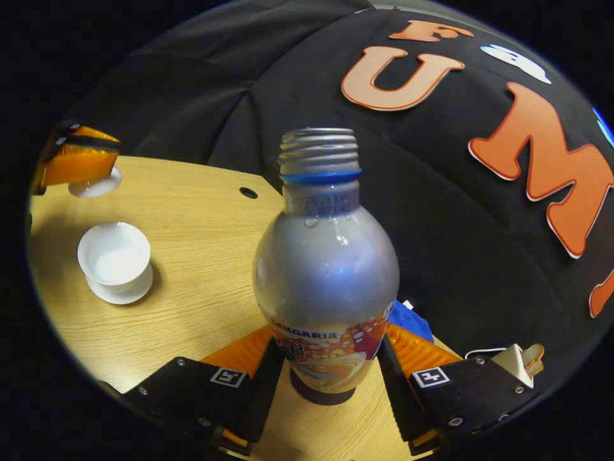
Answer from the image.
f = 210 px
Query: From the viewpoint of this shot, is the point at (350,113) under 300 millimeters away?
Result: no
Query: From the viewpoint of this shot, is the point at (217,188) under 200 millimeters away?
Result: no
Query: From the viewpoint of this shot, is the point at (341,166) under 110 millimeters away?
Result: yes
